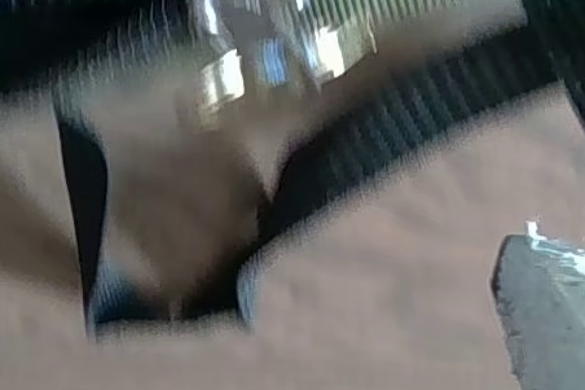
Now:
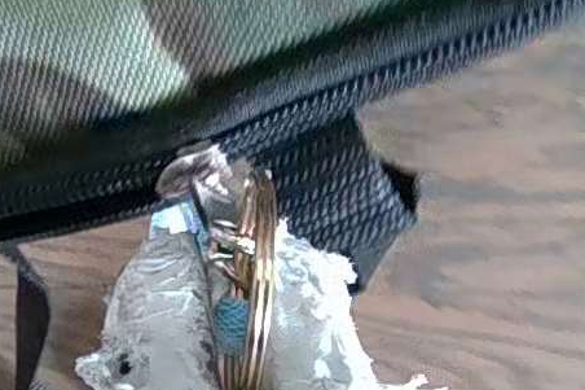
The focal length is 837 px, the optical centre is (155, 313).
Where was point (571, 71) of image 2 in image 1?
out of view
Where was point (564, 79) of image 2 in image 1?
out of view
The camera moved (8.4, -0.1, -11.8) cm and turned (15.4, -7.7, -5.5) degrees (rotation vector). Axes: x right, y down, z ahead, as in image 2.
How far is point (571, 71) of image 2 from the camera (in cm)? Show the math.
In image 1: out of view, so can't triangulate
Depth ≈ 27.7 cm
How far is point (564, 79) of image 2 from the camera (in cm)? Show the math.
In image 1: out of view, so can't triangulate
Depth ≈ 27.9 cm
